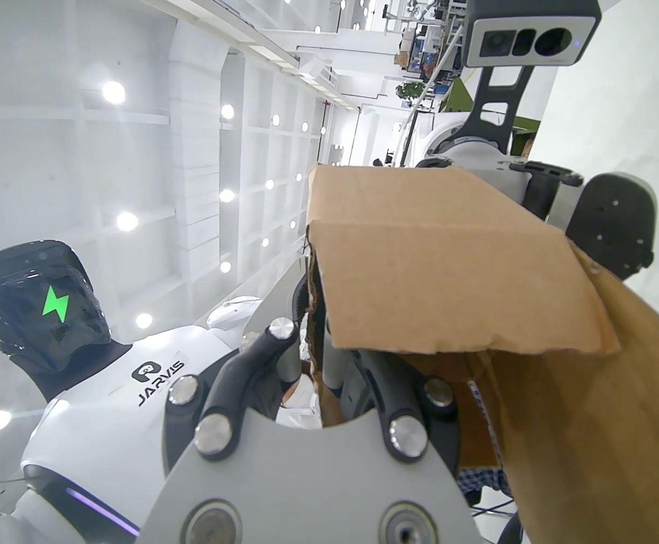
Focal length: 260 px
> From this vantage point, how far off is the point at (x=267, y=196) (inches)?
It's roughly 205.0 inches from the lens.
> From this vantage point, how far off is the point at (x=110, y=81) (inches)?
Roughly 104.4 inches.
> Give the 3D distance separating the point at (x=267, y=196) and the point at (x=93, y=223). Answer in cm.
I'd say 292.7 centimeters.
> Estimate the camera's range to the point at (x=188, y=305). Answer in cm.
Roughly 442.2 centimeters.
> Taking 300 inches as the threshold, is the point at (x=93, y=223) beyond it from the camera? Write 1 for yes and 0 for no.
0
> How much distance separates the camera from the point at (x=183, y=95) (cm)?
That's 326.4 centimeters.
